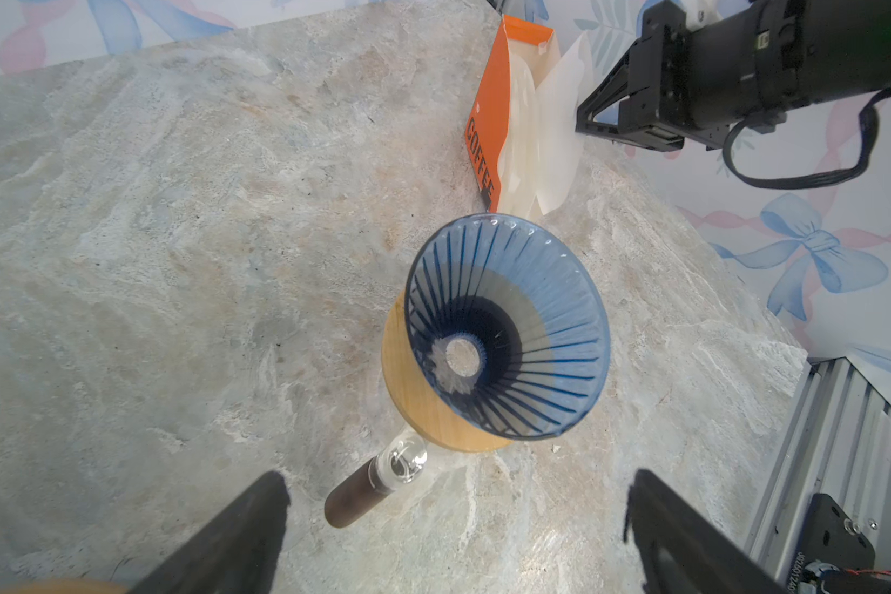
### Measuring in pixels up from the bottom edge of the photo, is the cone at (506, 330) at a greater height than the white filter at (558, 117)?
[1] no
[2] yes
1

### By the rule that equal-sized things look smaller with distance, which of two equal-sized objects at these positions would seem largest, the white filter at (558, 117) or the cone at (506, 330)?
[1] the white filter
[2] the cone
2

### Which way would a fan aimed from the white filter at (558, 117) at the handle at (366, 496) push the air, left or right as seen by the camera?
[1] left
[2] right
1

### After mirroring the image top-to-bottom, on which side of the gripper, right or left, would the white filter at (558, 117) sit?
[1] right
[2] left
1

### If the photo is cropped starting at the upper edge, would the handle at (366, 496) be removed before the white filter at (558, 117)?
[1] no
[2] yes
1

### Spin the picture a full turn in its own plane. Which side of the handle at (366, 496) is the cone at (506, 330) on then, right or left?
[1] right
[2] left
1

